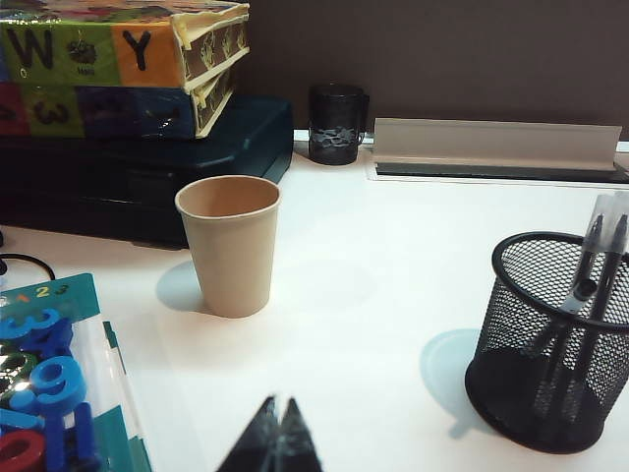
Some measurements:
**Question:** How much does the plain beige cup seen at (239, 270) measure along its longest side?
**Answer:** 4 inches

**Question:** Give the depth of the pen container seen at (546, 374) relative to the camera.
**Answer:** 9 inches

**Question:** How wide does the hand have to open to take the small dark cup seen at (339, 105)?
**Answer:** 3 inches

